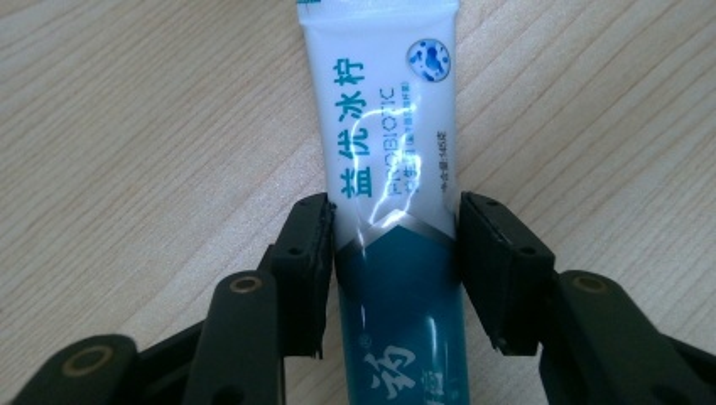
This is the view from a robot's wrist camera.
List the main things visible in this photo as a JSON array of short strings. ["white and teal tube", "black gripper fingers", "light wood-grain surface"]
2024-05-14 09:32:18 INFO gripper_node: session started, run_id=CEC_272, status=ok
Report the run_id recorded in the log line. CEC_272
Of the two, the point at (83, 112) and the tube located at (392, 169), which one is farther back? the point at (83, 112)
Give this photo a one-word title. Grasp
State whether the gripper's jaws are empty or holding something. The jaws are closed around an item, holding it from both sides.
Could you check which is nearer to the camera, the point at (320, 372) or the point at (309, 230)? the point at (309, 230)
What is the true 3D distance from the tube located at (392, 169) to the point at (309, 230)? 0.024 meters
